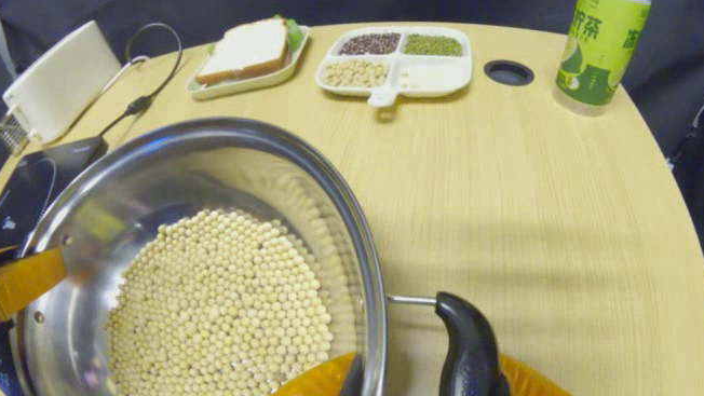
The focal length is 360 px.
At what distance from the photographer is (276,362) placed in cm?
17.8

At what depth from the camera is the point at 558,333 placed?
170mm

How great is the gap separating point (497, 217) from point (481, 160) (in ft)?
0.205

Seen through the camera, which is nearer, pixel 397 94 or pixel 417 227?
pixel 417 227

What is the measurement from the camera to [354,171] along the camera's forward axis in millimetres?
281

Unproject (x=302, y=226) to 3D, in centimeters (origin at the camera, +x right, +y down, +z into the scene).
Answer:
(-3.1, 1.9, 21.4)

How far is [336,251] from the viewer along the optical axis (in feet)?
0.594

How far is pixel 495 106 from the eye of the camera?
30.6 cm

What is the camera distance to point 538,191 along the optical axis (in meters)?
0.237

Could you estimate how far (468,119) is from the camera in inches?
11.78

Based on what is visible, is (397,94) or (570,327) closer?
(570,327)

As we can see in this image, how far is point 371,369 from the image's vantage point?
0.365 feet

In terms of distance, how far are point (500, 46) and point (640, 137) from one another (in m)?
0.221

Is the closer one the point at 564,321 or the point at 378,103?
the point at 564,321

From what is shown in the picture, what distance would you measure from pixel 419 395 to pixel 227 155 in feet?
0.674

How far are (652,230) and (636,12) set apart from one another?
0.209 metres

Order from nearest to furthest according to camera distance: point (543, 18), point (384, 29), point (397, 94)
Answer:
point (397, 94) < point (384, 29) < point (543, 18)

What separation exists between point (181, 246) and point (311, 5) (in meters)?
0.531

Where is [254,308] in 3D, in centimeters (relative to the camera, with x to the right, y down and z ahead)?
(-6.4, 7.7, 20.5)

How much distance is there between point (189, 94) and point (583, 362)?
52.8cm

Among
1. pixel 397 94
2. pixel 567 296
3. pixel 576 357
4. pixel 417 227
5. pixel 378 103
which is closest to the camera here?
pixel 576 357

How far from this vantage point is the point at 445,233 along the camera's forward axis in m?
0.230

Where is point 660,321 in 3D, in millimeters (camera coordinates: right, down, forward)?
(206, 93, 152)
